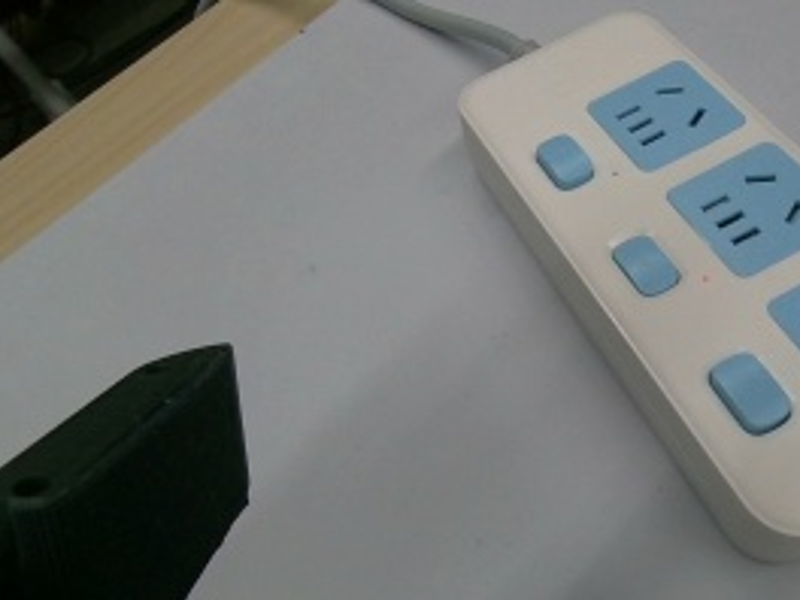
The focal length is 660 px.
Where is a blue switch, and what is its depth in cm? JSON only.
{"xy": [743, 386], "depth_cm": 14.7}
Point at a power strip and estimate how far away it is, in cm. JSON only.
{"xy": [734, 280], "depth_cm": 16.2}
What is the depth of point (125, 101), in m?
0.321
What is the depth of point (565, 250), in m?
0.175
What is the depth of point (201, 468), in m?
0.083
